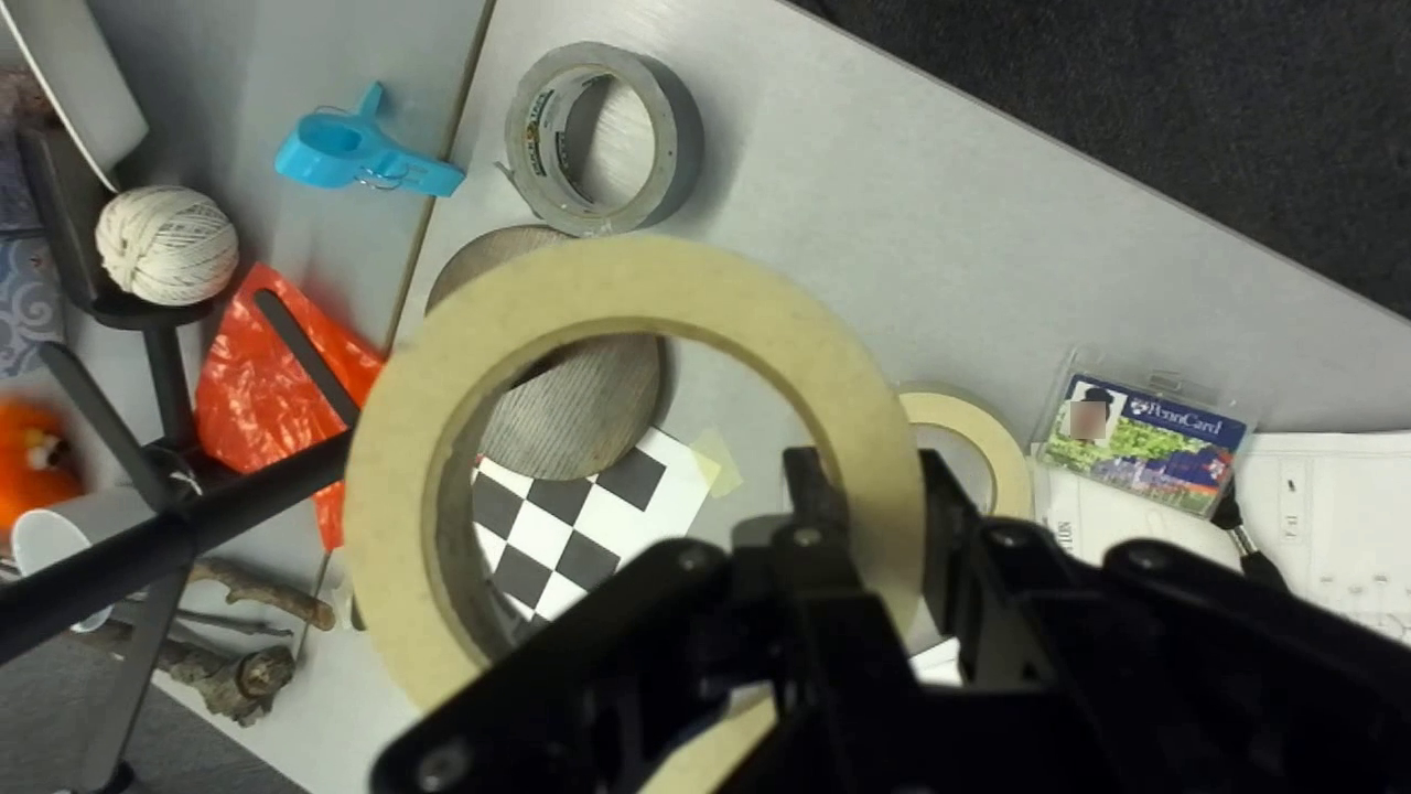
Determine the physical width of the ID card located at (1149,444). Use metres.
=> 0.054 metres
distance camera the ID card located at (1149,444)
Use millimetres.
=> 437 millimetres
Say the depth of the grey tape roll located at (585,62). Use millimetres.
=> 433 millimetres
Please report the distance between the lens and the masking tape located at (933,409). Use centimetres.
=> 45.4 centimetres
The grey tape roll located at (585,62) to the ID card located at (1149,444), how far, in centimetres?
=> 36.7 centimetres
